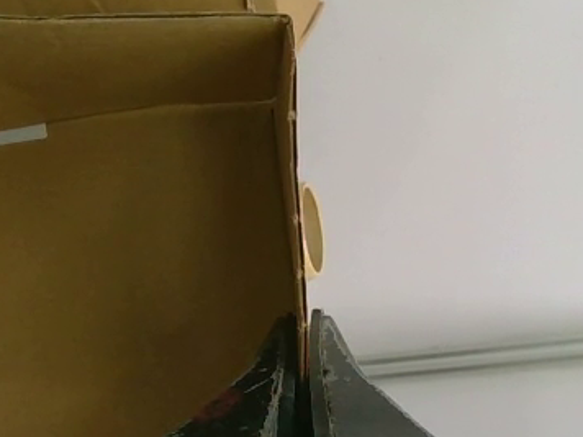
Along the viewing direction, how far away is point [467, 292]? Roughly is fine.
0.78 m.

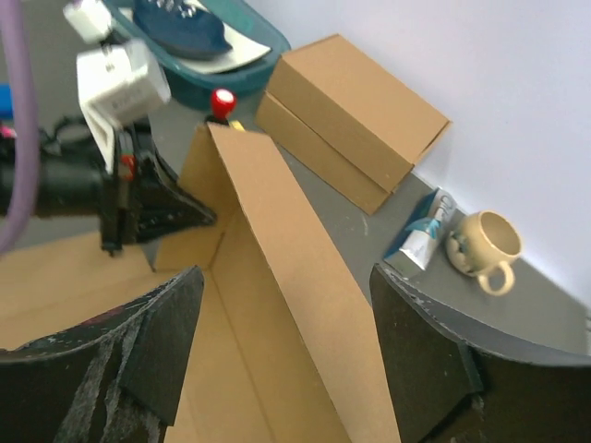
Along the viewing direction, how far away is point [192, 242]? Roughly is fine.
0.38 m.

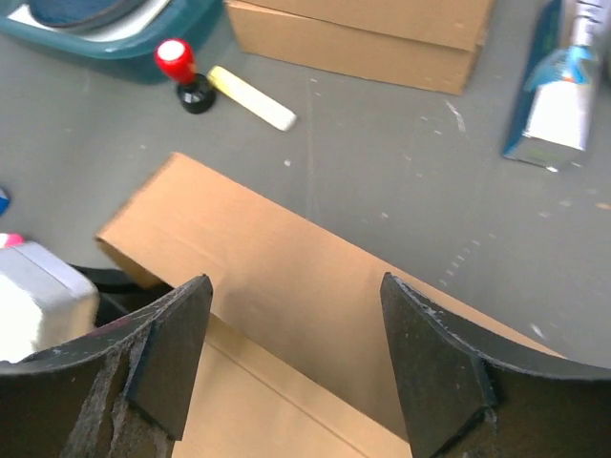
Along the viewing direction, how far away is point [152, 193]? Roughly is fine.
0.18 m.

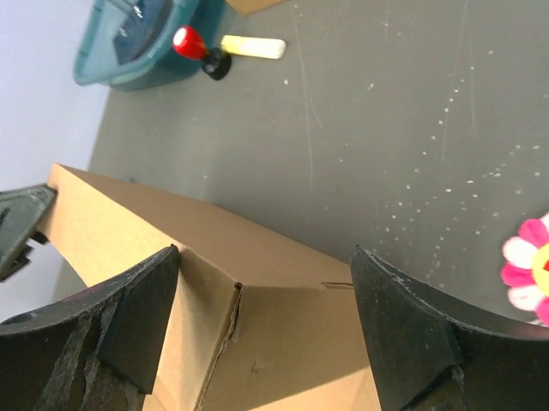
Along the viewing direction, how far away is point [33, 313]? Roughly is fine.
0.08 m.

